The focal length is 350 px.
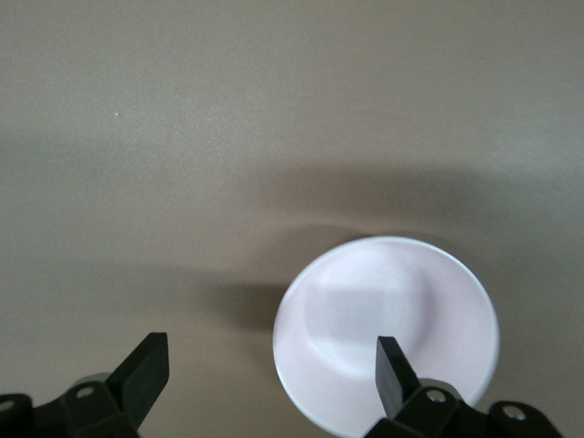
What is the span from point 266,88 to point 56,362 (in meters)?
0.237

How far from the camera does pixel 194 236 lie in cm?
22.8

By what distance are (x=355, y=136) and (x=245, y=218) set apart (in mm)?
85

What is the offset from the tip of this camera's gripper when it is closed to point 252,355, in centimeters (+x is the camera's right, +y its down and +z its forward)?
(-1.9, 2.9, 7.8)

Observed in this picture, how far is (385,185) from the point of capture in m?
0.220

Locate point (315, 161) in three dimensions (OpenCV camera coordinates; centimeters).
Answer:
(1.3, -3.8, 21.8)

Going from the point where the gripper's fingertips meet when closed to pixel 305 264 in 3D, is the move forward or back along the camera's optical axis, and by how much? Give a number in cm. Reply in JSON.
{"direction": "forward", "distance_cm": 6.6}

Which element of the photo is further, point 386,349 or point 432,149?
point 432,149

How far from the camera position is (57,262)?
23.3 cm

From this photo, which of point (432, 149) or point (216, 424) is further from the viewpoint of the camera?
point (216, 424)

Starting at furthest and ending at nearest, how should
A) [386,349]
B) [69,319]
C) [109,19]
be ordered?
[69,319] → [109,19] → [386,349]

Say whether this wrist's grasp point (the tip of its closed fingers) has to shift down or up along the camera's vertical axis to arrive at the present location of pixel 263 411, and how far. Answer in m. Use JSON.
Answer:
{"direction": "down", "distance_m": 0.071}

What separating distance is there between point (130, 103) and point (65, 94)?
4.1cm

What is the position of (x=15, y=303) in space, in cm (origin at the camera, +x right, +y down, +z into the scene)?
(-19.0, 5.5, 23.9)

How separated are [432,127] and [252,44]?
4.65 inches

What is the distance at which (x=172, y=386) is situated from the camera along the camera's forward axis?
0.248m

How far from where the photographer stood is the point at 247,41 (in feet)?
0.679

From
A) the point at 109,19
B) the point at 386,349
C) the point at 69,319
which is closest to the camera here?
the point at 386,349

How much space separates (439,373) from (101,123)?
26.0 centimetres

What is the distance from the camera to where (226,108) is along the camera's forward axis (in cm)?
21.4

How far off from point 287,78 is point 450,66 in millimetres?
96

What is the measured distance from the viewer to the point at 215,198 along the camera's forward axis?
22.3 cm

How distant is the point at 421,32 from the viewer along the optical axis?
204 millimetres

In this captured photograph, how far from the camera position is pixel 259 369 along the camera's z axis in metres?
0.244

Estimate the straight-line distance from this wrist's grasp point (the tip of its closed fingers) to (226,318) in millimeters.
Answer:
82

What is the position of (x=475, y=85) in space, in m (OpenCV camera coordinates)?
(0.108, -0.082, 0.208)

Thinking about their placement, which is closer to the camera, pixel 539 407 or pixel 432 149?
pixel 432 149
